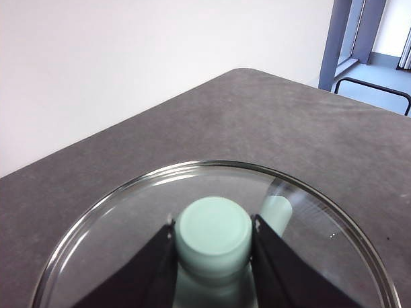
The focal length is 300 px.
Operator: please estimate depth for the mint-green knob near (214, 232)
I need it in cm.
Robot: 10.9 centimetres
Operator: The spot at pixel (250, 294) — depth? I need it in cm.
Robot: 11.4 centimetres
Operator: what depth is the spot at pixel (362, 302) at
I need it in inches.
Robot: 8.6 inches
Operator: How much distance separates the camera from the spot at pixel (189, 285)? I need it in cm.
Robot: 11.3 centimetres
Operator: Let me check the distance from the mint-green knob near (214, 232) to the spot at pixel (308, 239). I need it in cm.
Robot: 19.8 centimetres
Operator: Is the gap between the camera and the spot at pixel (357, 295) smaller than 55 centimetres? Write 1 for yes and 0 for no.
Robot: 1
